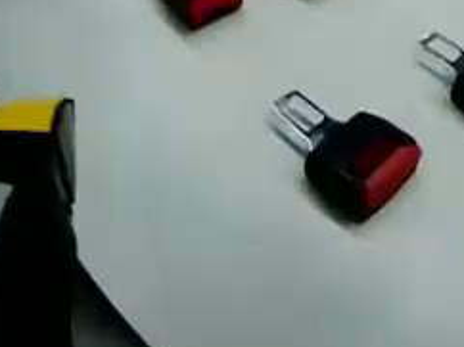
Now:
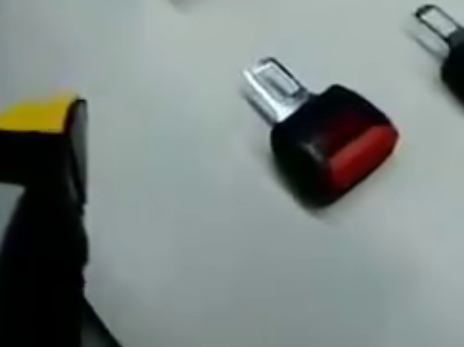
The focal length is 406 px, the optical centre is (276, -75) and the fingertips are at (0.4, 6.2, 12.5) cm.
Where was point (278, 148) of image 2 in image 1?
[312, 174]
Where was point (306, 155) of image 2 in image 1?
[341, 178]
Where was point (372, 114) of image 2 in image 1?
[398, 135]
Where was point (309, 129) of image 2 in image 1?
[341, 154]
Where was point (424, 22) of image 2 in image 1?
[430, 49]
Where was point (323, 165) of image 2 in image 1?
[359, 186]
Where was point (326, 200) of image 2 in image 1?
[362, 218]
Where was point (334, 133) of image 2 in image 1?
[365, 156]
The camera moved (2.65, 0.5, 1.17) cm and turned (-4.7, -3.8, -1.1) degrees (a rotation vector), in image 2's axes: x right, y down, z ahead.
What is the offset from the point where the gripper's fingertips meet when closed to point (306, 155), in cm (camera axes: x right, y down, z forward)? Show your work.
Match in image 1: (341, 178)
Lens distortion: too large to triangulate
Depth ≈ 15.7 cm
Right of the camera ≈ 1.3 cm
Down from the camera ≈ 10.1 cm
From the fingertips = (right, down, depth) - fingertips = (1.3, 10.1, 15.7) - (0.4, 6.2, 12.5) = (0.9, 3.9, 3.2) cm
If I closed now, would that point be between the fingertips? no
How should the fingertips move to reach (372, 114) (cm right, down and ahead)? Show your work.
Match in image 1: (398, 135)
Lens distortion: too large to triangulate
Depth ≈ 17.2 cm
Right of the camera ≈ 4.5 cm
Down from the camera ≈ 8.8 cm
From the fingertips = (right, down, depth) - fingertips = (4.5, 8.8, 17.2) - (0.4, 6.2, 12.5) = (4.1, 2.6, 4.7) cm
If I closed now, would that point be between the fingertips? no
